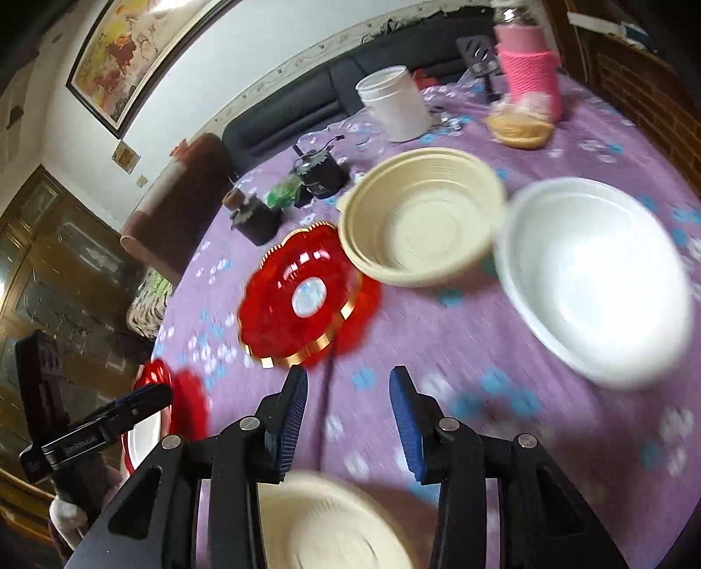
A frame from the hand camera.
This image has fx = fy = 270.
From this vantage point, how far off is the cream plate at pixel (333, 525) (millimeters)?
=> 155 millimeters
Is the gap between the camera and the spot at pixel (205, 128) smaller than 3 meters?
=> Yes
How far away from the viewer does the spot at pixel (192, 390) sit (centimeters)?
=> 32.4 centimeters
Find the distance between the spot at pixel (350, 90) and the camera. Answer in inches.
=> 40.2 inches
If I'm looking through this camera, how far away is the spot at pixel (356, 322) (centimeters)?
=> 24.3 centimeters
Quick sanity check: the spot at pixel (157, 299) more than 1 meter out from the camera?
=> Yes
